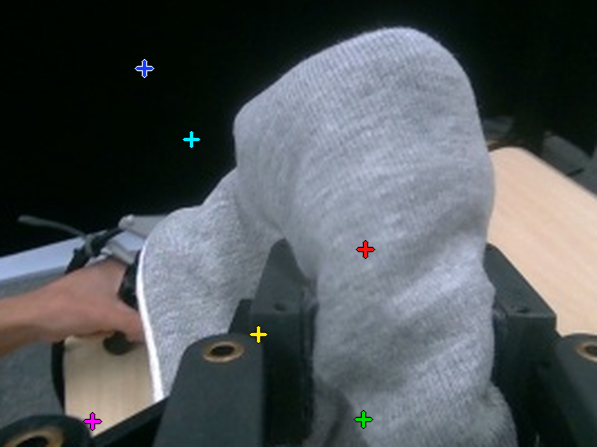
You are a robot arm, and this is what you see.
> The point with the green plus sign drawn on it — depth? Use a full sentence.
The camera sees the point with the green plus sign drawn on it at a depth of 74 mm.
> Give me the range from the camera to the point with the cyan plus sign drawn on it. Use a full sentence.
Looking through the camera, the point with the cyan plus sign drawn on it is about 911 mm away.
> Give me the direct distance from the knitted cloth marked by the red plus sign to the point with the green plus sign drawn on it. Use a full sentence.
A straight line from the knitted cloth marked by the red plus sign to the point with the green plus sign drawn on it would be 27 mm long.
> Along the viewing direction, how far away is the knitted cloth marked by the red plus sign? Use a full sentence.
By my estimate, the knitted cloth marked by the red plus sign is 77 mm from the camera.
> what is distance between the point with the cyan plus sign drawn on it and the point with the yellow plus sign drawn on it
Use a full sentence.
The distance of the point with the cyan plus sign drawn on it from the point with the yellow plus sign drawn on it is about 872 mm.
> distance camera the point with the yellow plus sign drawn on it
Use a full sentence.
From where the picture was taken, the point with the yellow plus sign drawn on it is about 77 mm away.
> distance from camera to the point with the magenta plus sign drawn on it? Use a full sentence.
The point with the magenta plus sign drawn on it is at a depth of 409 mm.
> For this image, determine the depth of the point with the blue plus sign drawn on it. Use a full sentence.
The depth of the point with the blue plus sign drawn on it is 804 mm.
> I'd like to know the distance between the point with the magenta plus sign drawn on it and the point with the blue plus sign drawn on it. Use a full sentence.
The point with the magenta plus sign drawn on it and the point with the blue plus sign drawn on it are 577 mm apart.
